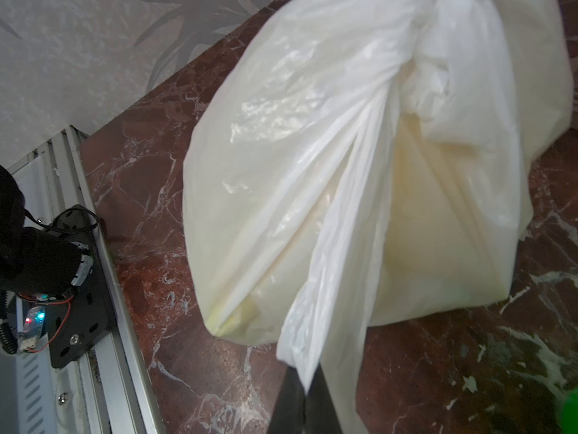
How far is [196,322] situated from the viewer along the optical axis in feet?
0.873

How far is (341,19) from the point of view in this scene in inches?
3.17

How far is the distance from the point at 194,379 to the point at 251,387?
0.057m

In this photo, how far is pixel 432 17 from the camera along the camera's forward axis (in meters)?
0.070

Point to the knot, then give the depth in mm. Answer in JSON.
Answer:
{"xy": [422, 71], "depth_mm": 72}

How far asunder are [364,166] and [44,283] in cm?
37.0

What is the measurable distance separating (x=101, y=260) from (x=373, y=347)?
1.106 ft

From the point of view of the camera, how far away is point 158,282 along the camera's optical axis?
0.301m

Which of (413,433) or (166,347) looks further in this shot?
(166,347)

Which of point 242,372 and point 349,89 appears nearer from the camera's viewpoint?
point 349,89

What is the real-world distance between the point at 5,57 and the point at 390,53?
610 millimetres

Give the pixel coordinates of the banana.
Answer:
[428,233]

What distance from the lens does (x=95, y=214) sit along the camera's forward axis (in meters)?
0.386

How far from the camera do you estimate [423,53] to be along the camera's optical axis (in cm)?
7.1

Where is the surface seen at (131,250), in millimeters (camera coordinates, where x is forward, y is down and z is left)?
(334, 38, 194)

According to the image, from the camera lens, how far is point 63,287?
1.010ft

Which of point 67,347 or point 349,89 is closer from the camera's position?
point 349,89

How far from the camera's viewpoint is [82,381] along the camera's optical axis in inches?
10.79

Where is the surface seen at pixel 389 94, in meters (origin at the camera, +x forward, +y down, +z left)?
(0.070, -0.031, -0.028)
